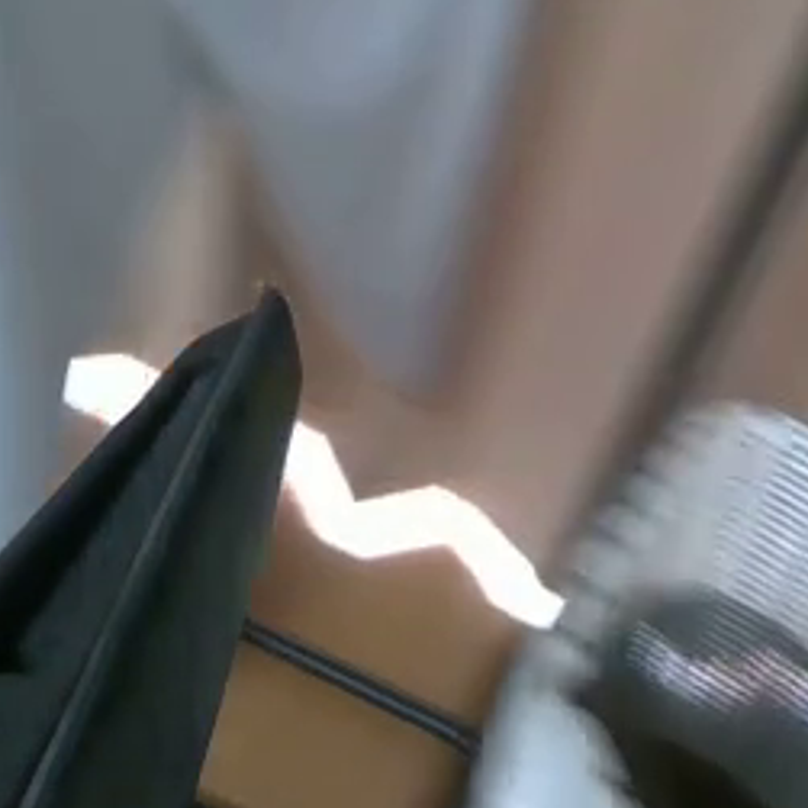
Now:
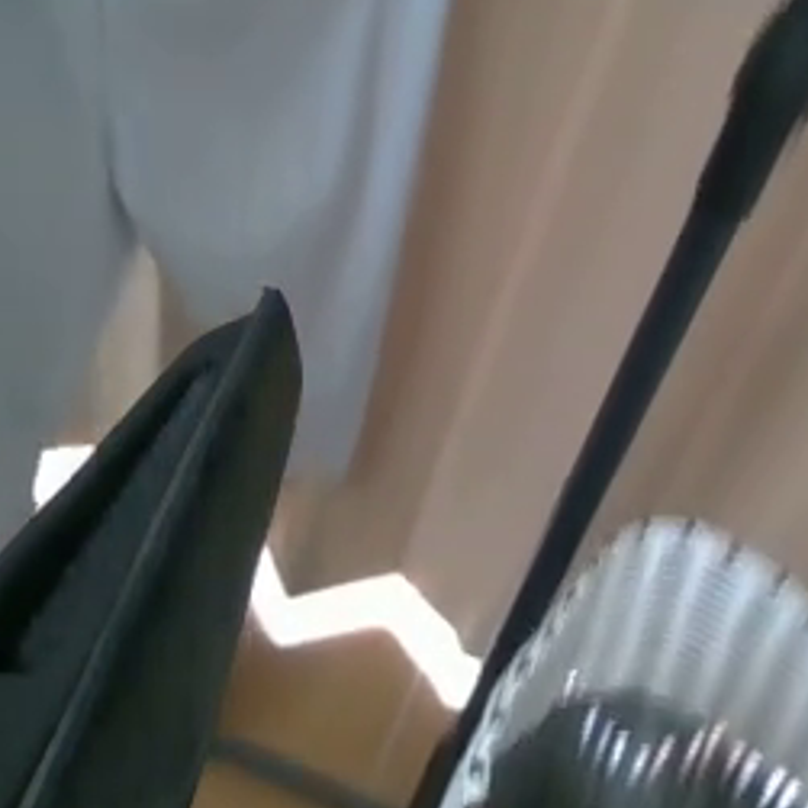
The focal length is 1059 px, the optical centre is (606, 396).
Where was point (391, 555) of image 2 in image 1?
[454, 467]
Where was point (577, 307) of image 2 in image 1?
[650, 203]
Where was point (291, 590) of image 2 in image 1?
[357, 494]
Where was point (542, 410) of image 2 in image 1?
[611, 315]
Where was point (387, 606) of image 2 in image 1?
[451, 522]
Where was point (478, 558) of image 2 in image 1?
[541, 472]
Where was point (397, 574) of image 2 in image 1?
[460, 490]
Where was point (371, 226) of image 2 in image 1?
[444, 105]
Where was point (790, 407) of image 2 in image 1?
out of view
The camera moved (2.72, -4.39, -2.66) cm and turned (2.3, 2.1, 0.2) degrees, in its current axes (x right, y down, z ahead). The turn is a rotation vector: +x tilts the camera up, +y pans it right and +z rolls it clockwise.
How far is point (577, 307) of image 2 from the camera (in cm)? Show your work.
Match in image 1: (650, 203)
Lens distortion: small
Corrected for the turn = (650, 203) rotated by (-2.3, -2.1, -0.2) degrees = (610, 247)
Shift in y = 247 − 307 = -60 px
Pixels from centre = 247 − 396 = -149 px
Depth = (focal length × move down − pixels from centre × move ahead) / shift = (1059 × (-4.39) − (-149) × (-2.66)) / (-60) = (-4649.01 − 396.34) / (-60) = -5045.35 / (-60) = 84.1 cm
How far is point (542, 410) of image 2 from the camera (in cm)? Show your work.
Match in image 1: (611, 315)
Lens distortion: small
Corrected for the turn = (611, 315) rotated by (-2.3, -2.1, -0.2) degrees = (572, 358)
Shift in y = 358 − 410 = -52 px
Pixels from centre = 358 − 396 = -38 px
Depth = (focal length × move down − pixels from centre × move ahead) / shift = (1059 × (-4.39) − (-38) × (-2.66)) / (-52) = (-4649.01 − 101.08) / (-52) = -4750.09 / (-52) = 91.3 cm
